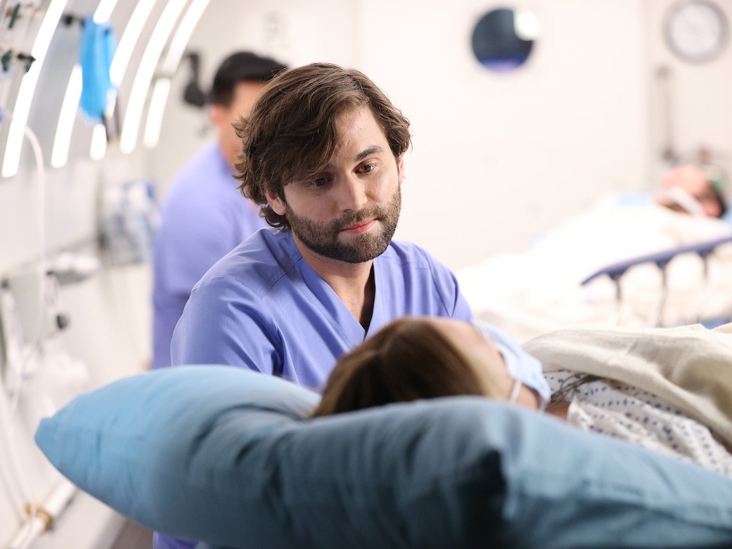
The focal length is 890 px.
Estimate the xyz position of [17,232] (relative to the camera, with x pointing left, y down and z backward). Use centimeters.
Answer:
(104, -13, -265)

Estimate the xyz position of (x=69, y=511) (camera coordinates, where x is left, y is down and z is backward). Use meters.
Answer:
(0.91, 0.73, -2.74)

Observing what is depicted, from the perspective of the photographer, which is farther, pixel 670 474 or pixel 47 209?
pixel 47 209

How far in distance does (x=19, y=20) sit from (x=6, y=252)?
2.63 feet

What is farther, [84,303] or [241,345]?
[84,303]

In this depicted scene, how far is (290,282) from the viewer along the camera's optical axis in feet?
4.65

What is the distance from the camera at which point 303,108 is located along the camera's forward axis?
1.35m

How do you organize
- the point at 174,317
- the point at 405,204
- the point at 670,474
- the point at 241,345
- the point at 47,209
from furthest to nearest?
the point at 405,204 > the point at 47,209 > the point at 174,317 > the point at 241,345 > the point at 670,474

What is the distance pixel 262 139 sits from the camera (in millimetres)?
1412

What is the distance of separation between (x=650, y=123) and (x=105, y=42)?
3.46m

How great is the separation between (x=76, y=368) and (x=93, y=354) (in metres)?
0.69

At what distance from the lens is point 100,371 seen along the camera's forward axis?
11.6ft

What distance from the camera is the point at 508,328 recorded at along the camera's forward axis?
260 centimetres

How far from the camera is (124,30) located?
3.11m

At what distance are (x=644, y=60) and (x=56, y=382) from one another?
3.76 m

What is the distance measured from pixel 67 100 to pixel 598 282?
1.78 metres

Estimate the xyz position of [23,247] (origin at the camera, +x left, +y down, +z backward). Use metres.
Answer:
(1.04, -0.08, -2.71)

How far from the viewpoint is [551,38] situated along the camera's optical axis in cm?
507

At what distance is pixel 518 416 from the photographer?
74 cm

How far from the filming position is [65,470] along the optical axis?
3.32ft

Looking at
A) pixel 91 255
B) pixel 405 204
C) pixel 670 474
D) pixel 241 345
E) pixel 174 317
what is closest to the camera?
pixel 670 474

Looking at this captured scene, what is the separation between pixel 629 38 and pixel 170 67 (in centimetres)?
259

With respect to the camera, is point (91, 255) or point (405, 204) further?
point (405, 204)
